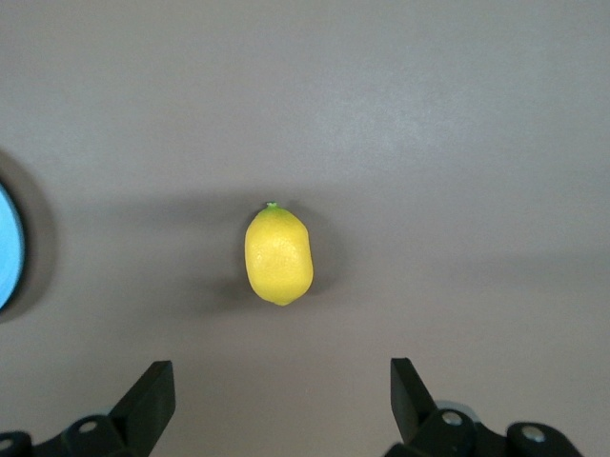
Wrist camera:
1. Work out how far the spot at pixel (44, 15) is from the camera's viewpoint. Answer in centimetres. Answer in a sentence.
Along the camera's viewing axis, the spot at pixel (44, 15) is 32.7 centimetres out.
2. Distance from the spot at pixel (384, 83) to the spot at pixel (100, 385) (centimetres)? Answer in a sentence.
In the real scene, the spot at pixel (100, 385) and the spot at pixel (384, 83) are separated by 42.6 centimetres, point to point.
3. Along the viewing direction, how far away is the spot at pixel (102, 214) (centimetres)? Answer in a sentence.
The distance between the lens and the spot at pixel (102, 214) is 36.1 centimetres.
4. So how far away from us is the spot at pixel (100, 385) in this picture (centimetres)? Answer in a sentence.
Seen from the camera, the spot at pixel (100, 385) lies at a depth of 39.8 centimetres.
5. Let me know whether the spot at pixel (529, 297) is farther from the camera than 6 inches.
Yes
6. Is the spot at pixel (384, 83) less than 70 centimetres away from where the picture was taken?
Yes
